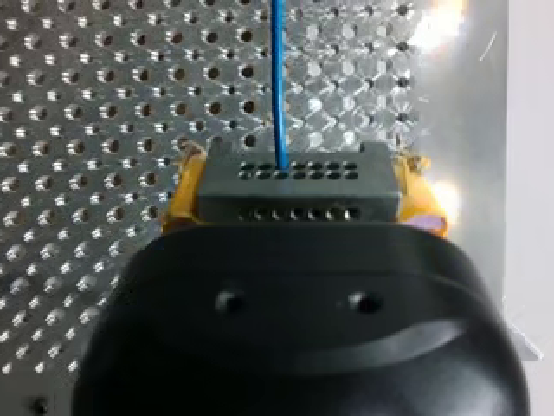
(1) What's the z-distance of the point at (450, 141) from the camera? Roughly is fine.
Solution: About 31 centimetres.
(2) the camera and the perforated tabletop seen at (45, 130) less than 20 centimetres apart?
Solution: No.
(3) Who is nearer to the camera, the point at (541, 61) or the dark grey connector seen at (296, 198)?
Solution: The dark grey connector seen at (296, 198).
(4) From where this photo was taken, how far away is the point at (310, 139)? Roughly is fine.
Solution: About 31 centimetres.
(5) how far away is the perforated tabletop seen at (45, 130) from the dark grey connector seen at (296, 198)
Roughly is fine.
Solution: About 24 centimetres.
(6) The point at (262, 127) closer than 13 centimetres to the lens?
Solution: No.
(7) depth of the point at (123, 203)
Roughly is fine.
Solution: About 31 centimetres.
